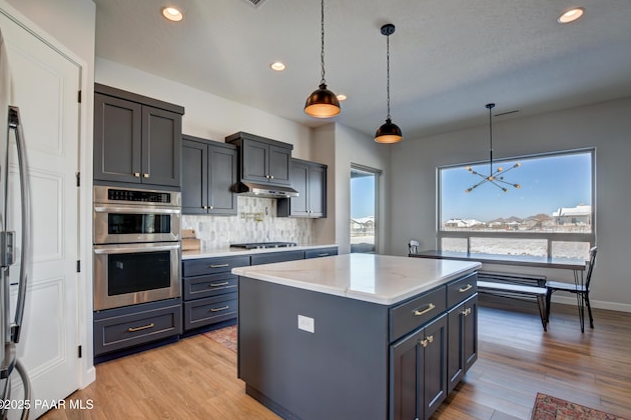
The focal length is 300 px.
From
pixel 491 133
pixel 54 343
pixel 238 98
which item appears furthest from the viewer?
pixel 491 133

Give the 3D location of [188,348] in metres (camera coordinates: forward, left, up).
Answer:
(2.98, 1.25, -1.36)

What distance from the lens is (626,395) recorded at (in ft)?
7.12

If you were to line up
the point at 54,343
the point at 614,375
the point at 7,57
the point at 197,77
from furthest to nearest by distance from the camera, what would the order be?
the point at 197,77 > the point at 614,375 > the point at 54,343 > the point at 7,57

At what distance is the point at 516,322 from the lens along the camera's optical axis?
3.75 meters

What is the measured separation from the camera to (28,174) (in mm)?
1840

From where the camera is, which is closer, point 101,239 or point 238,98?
point 101,239

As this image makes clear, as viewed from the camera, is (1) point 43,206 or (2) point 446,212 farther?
(2) point 446,212

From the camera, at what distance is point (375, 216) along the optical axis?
6352mm

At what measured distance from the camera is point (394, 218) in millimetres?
6549

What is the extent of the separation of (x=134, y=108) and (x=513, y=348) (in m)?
4.31

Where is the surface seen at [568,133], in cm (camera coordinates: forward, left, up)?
(465, -386, 117)

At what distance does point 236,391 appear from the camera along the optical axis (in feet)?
7.18

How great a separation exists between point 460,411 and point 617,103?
4.92m

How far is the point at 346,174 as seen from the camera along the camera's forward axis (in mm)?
5480

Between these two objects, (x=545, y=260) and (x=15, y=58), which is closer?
(x=15, y=58)

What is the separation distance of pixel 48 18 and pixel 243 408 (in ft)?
9.75

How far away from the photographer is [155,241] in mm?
2925

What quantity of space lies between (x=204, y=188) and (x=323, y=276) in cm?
244

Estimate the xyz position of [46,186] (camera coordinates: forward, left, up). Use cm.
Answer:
(200, 178, 16)

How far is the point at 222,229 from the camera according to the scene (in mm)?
4237

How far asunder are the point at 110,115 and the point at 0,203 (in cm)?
138

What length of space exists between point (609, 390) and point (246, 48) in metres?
4.17
